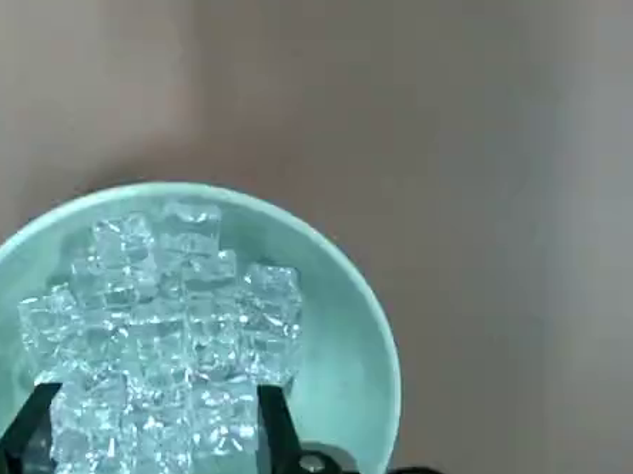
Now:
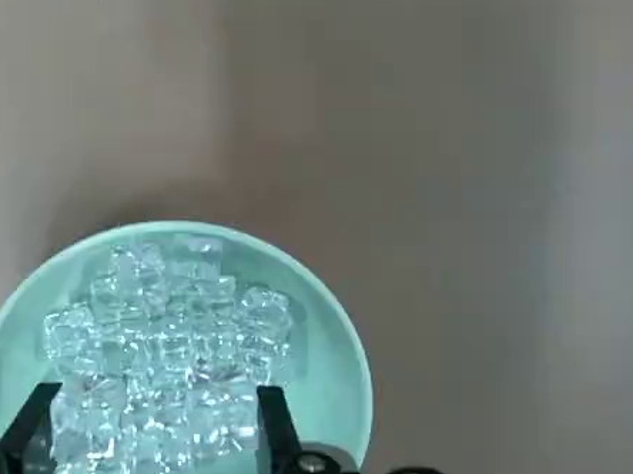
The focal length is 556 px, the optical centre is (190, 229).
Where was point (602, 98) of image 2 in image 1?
out of view
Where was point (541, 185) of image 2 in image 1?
[578, 137]
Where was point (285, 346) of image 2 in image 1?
[296, 327]
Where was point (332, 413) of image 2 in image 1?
[352, 402]
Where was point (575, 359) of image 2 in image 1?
[615, 331]
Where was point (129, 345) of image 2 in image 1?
[117, 331]
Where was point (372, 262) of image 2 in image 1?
[390, 230]
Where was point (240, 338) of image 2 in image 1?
[243, 319]
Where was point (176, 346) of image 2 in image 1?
[170, 331]
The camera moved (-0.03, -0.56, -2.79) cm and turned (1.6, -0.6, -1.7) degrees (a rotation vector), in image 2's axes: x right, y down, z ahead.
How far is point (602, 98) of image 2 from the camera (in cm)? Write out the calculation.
In image 1: out of view, so can't triangulate
Estimated depth: about 22.5 cm
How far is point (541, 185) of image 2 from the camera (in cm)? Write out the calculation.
In image 1: (578, 137)
Lens distortion: small
Without the rotation = (578, 137) rotated by (-1.6, 0.6, 1.7) degrees = (588, 164)
Disparity in x = 588 - 541 = 47 px
Pixels from centre = 588 - 190 = 398 px
Depth = (focal length * move right - pixels from centre * move ahead) / disparity = (556 * (-0.03) - 398 * (-2.79)) / 47 = (-16.68 - (-1110.42)) / 47 = 1093.74 / 47 = 23.3 cm
